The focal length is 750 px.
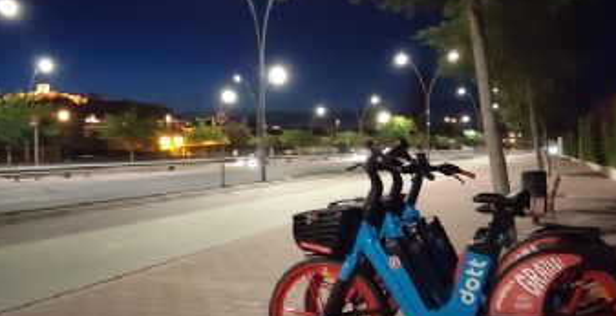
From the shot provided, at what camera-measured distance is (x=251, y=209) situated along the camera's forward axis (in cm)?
2005

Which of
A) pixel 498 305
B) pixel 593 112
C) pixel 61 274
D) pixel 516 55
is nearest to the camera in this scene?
pixel 498 305

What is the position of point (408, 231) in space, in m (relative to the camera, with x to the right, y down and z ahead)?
(0.63, 0.46, 4.86)

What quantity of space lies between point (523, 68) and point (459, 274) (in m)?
18.5

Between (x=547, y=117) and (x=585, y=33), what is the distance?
12.1 meters

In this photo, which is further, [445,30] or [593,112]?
[593,112]

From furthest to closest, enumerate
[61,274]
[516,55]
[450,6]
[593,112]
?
1. [593,112]
2. [516,55]
3. [450,6]
4. [61,274]

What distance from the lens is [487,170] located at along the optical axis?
1599 inches

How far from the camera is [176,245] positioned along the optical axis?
1267 centimetres

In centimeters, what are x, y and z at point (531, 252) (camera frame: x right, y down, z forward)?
(128, 55, 452)

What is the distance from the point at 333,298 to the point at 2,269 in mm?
6913

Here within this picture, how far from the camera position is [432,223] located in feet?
16.8

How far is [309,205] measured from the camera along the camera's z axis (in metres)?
20.8

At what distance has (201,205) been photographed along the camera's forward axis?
69.5 feet

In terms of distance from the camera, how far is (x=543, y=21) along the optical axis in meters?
21.3

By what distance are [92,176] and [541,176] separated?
110 feet

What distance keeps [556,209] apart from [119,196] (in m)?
13.9

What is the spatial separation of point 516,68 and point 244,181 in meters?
14.5

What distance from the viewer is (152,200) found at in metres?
22.0

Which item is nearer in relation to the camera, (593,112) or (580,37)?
(580,37)

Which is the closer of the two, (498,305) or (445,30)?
(498,305)

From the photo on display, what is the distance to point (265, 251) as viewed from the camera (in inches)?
433

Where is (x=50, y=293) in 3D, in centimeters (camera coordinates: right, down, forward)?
(-299, 157, 847)
